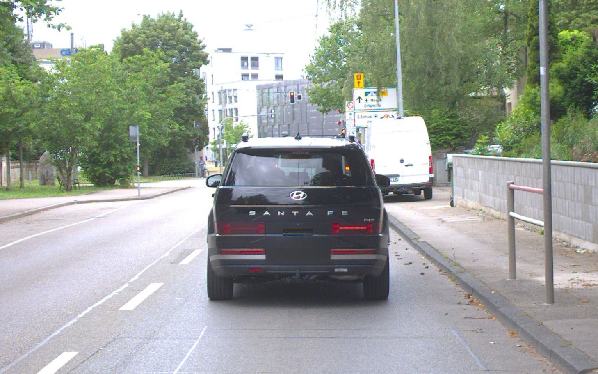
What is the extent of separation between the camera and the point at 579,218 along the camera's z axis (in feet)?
68.5

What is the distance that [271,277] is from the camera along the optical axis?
14.0m

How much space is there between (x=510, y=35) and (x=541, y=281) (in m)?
48.4

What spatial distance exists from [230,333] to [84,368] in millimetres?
2092

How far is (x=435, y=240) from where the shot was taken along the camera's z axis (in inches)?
856

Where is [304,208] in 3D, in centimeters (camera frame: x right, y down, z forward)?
(5, 20, 1337)

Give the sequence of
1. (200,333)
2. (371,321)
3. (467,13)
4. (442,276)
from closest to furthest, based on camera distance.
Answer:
(200,333)
(371,321)
(442,276)
(467,13)

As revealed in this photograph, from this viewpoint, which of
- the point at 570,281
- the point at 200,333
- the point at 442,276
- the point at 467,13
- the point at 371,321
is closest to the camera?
the point at 200,333

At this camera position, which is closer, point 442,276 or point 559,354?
point 559,354

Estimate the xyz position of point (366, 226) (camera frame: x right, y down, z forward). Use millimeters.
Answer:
(649, 370, 13475)

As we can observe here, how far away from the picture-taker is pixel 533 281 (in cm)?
1457

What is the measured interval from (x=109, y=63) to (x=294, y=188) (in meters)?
49.6

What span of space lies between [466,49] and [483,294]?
44.3 meters

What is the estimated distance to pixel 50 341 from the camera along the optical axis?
10925mm

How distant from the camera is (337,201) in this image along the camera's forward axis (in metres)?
13.4

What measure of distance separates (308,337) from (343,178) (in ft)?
8.47

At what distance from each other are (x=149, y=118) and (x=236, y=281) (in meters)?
59.0

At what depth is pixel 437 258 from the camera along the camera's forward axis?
64.5 ft

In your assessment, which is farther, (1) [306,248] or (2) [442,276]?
(2) [442,276]

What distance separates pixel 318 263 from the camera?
44.3ft

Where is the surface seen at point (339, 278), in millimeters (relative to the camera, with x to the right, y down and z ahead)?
(412, 922, 14247)

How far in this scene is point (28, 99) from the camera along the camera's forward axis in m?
69.4

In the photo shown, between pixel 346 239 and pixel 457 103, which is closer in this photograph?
pixel 346 239
